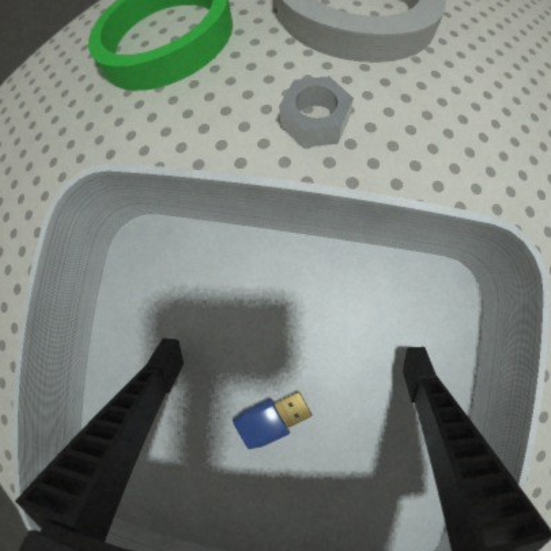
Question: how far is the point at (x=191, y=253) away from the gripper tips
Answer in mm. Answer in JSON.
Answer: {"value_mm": 66}

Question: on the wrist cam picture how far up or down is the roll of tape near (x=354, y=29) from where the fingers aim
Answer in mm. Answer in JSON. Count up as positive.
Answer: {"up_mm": 145}

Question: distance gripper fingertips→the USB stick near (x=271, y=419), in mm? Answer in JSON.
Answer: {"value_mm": 27}

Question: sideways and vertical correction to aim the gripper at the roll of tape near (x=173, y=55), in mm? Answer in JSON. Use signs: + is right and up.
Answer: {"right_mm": -69, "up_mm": 134}

